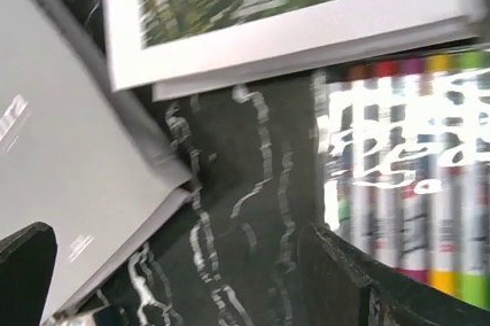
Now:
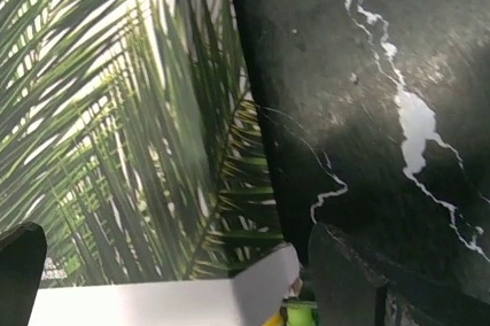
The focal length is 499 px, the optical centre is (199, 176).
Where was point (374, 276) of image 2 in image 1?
on the gripper
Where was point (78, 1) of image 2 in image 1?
out of view
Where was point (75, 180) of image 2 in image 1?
out of view
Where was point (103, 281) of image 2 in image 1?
out of view
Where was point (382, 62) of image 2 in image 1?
out of view
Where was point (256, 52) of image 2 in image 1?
out of view
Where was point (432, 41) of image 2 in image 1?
out of view
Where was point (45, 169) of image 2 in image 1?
out of view
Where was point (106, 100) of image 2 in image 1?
out of view
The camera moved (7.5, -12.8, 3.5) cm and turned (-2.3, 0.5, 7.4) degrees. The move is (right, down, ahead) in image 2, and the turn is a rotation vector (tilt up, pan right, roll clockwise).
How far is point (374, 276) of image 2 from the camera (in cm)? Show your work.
Match in image 1: it moves with the camera, so can't triangulate
Depth ≈ 9.9 cm
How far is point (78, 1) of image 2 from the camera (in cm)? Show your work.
Match in image 1: out of view, so can't triangulate
Depth ≈ 16.8 cm
